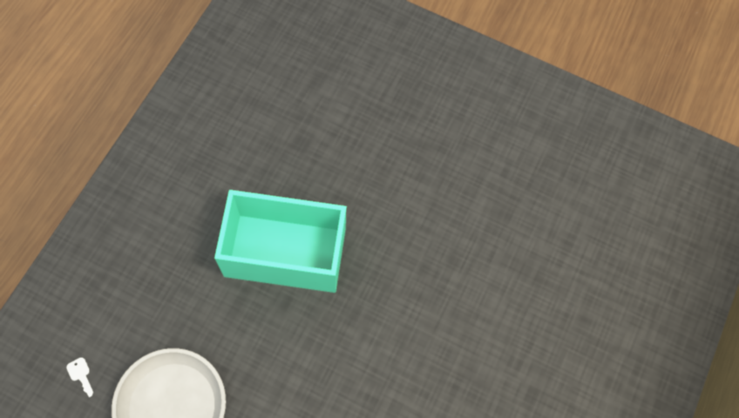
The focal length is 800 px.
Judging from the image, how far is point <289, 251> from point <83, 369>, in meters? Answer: 0.28 m
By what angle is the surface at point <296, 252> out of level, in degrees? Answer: 0°
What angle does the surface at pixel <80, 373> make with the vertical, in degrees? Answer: 88°
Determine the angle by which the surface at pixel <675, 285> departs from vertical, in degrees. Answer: 90°
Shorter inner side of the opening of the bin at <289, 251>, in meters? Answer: 0.07 m
